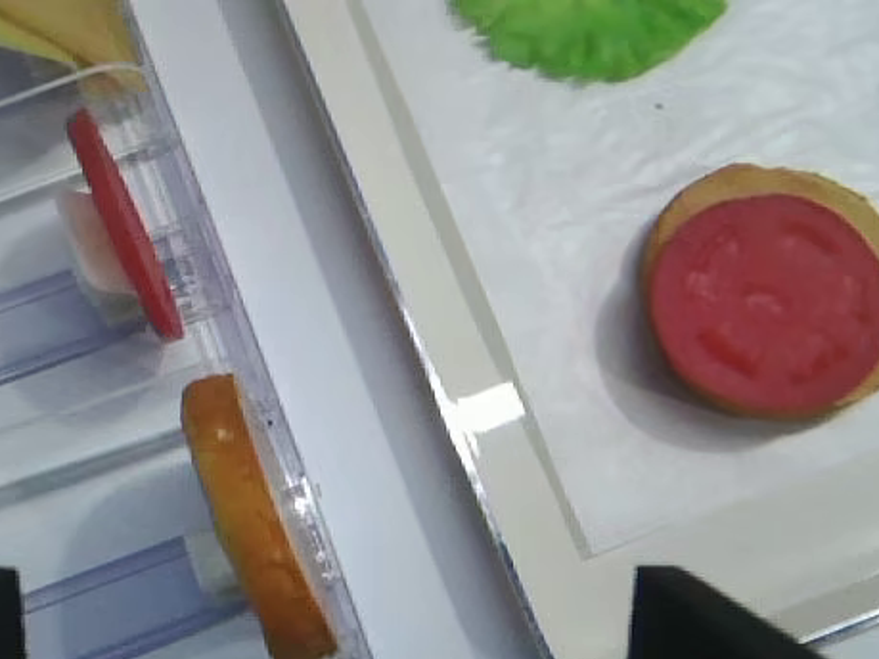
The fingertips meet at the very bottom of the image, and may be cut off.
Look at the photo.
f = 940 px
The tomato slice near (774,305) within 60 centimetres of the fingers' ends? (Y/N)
Y.
